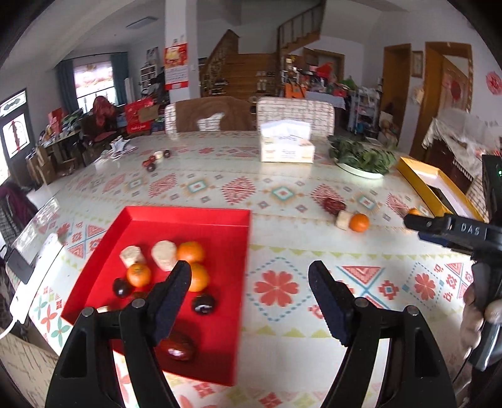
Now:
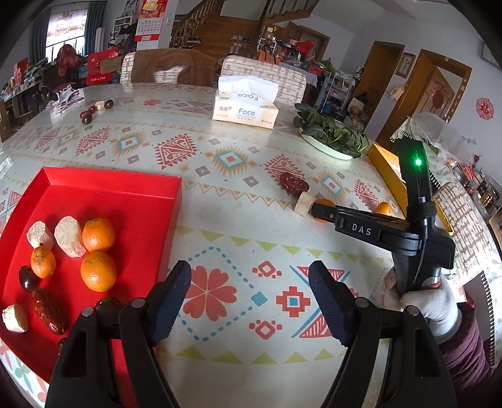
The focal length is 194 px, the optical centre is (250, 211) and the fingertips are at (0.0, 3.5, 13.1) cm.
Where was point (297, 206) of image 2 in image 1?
[338, 222]
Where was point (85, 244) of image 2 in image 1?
[182, 259]
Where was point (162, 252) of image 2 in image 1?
[243, 262]
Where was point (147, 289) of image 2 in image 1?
[232, 288]
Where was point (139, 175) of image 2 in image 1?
[215, 211]
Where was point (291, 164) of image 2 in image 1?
[331, 190]
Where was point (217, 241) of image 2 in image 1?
[282, 253]
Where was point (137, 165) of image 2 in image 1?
[210, 203]
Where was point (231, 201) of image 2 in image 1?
[288, 224]
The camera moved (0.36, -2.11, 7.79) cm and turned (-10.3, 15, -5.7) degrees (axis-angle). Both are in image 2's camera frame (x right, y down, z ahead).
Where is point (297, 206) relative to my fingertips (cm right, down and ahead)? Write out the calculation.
In image 1: (338, 222)
Lens distortion: too large to triangulate
Estimated depth ~ 24.2 cm
Right of the camera ~ 6.0 cm
Down from the camera ~ -0.7 cm
From the fingertips = (right, down, depth) - fingertips = (6.0, -0.7, 24.2) - (0.0, 3.5, 13.1) = (6.0, -4.2, 11.1) cm
Would the fingertips close on that exact spot? no
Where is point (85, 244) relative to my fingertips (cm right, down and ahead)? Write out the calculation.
In image 1: (182, 259)
Lens distortion: too large to triangulate
Estimated depth ~ 12.7 cm
Right of the camera ~ -15.1 cm
Down from the camera ~ 3.0 cm
From the fingertips = (right, down, depth) - fingertips = (-15.1, 3.0, 12.7) - (0.0, 3.5, 13.1) = (-15.1, -0.5, -0.4) cm
Would the fingertips close on that exact spot? no
